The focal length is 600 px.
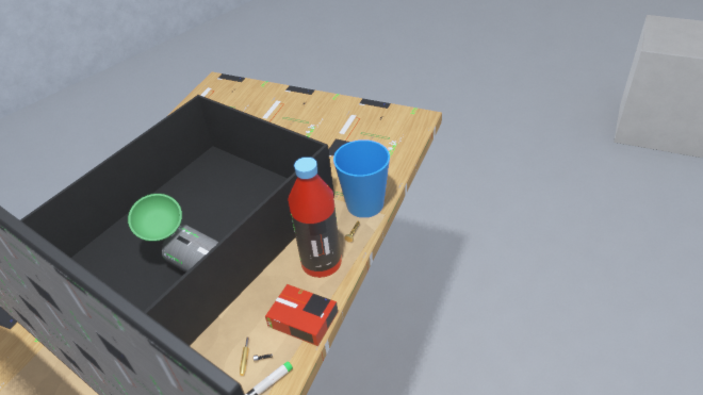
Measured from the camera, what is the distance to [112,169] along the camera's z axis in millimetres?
1002

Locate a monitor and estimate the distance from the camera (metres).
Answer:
(90, 340), 0.459 metres

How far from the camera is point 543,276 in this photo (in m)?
2.067

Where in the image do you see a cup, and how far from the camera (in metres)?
(362, 186), 0.954 metres

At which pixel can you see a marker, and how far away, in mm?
[268, 381], 792 mm

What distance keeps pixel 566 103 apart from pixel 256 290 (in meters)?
2.252

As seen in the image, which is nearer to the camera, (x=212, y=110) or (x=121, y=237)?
(x=121, y=237)

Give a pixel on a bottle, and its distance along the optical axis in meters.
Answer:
(314, 221), 0.845 meters

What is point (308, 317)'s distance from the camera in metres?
0.843

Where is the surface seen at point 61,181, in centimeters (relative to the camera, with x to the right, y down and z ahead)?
(-127.5, -7.0, 262.6)

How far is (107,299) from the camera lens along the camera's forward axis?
0.336 m

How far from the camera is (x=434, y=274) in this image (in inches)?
82.97

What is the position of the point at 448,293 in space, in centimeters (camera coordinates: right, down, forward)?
(33.4, 32.9, 204.3)

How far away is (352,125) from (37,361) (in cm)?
69.1

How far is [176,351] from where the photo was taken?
308mm

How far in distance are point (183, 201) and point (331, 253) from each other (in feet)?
1.085

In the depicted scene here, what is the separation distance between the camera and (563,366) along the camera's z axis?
1813 mm

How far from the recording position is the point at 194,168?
3.743ft

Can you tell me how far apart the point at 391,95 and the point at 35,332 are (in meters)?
2.397
